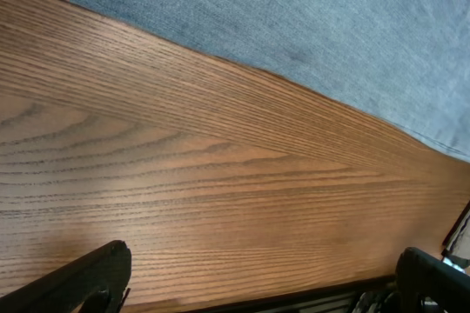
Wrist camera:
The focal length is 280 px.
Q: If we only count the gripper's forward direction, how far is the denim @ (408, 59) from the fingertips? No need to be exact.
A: 11 inches
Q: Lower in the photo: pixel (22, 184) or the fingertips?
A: The fingertips
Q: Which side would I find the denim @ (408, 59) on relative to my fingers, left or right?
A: Right
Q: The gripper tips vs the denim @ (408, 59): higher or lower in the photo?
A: Lower
